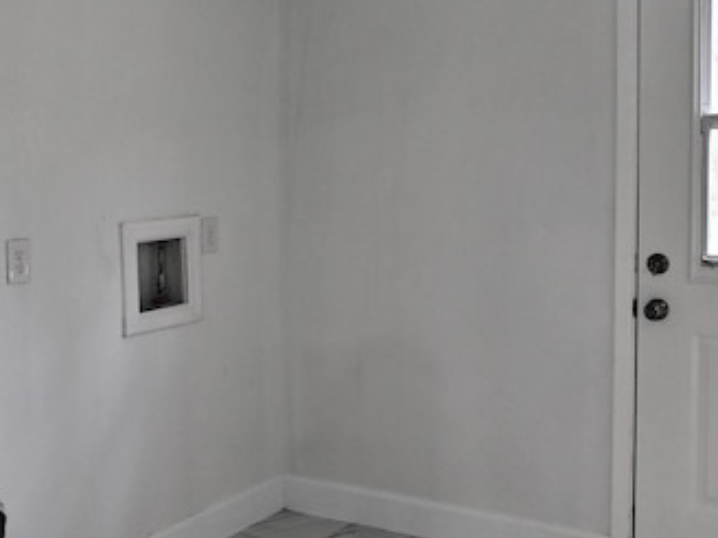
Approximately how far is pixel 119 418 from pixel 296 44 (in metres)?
1.54

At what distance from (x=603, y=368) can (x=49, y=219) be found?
1790 millimetres

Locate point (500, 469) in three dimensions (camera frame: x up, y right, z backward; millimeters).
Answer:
(-695, 492, -3281)

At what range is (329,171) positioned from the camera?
3.56m

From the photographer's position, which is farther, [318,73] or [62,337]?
[318,73]

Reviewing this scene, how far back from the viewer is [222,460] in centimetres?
349

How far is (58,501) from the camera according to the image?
287 cm

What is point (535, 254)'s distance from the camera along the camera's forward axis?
10.3 feet

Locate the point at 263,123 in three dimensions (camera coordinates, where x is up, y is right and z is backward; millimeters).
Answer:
(560, -365, -3589)

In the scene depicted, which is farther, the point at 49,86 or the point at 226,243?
the point at 226,243

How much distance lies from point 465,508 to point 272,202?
1358mm

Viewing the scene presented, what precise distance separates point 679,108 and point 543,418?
1113mm

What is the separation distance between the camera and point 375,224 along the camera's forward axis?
3.47m

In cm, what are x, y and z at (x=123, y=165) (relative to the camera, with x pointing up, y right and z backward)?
(34, -76, -303)

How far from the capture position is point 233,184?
348cm

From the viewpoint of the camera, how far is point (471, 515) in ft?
11.0

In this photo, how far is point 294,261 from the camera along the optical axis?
369 cm

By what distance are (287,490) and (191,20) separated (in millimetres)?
1846

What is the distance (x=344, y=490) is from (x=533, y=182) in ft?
4.60

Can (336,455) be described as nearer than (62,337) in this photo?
No

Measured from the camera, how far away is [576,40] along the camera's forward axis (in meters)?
2.99
